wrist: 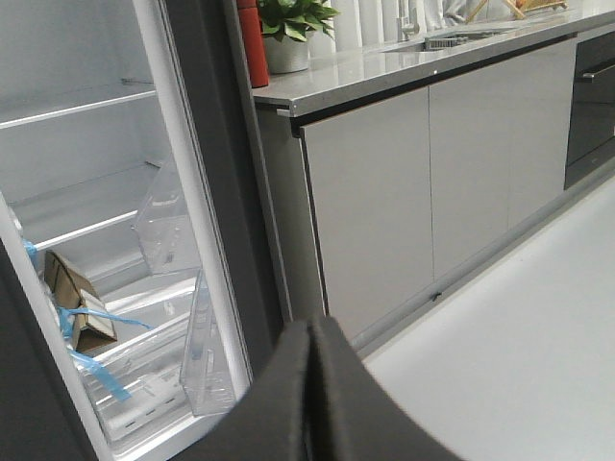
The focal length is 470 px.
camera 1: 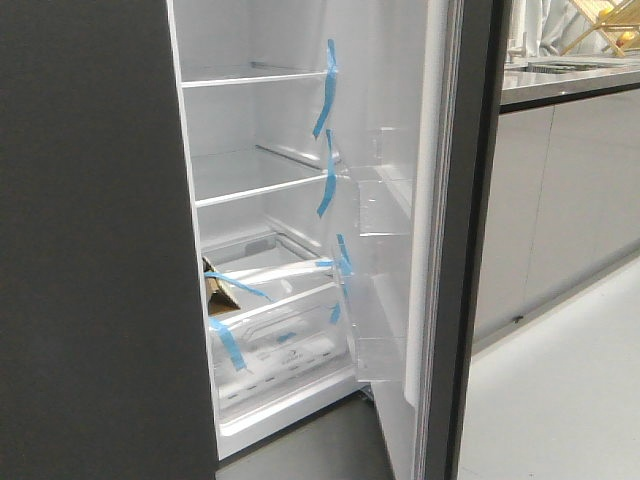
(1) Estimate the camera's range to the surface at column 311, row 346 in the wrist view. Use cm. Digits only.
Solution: 9.7
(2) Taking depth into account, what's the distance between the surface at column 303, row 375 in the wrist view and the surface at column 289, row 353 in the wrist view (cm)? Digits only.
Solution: 0.7
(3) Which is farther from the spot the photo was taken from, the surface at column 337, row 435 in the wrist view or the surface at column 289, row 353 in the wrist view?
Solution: surface at column 289, row 353 in the wrist view
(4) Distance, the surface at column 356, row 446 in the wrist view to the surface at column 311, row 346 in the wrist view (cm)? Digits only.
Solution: 3.3
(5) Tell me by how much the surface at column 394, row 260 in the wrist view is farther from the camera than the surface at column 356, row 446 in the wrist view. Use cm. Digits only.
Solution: 145.8
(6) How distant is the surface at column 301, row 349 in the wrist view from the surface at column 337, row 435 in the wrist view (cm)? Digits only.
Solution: 2.8
